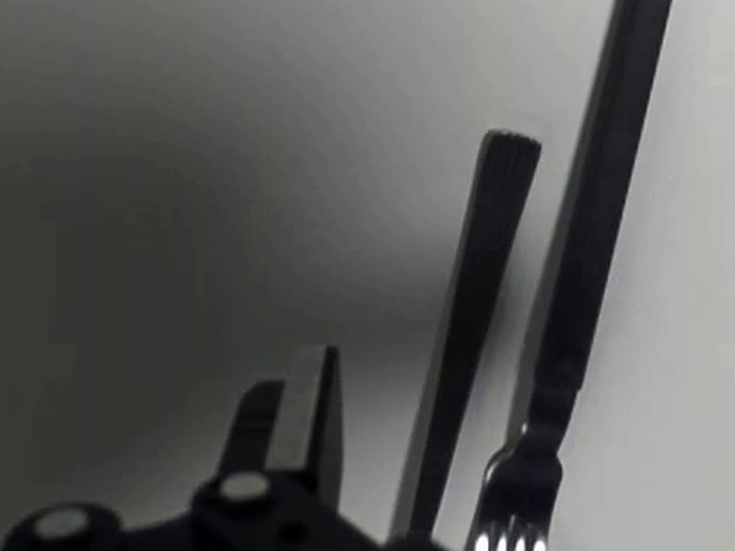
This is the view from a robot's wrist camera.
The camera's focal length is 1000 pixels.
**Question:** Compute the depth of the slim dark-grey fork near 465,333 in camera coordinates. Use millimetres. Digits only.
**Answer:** 258

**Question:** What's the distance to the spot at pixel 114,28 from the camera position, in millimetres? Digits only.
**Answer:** 227

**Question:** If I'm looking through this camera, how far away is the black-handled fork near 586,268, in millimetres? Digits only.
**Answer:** 252

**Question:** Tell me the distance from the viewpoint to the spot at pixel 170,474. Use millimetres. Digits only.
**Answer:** 268

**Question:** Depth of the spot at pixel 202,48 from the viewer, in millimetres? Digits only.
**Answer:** 230

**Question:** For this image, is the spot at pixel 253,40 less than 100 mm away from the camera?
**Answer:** Nope.

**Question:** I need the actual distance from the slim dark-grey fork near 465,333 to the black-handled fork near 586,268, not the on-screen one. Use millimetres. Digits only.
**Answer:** 35

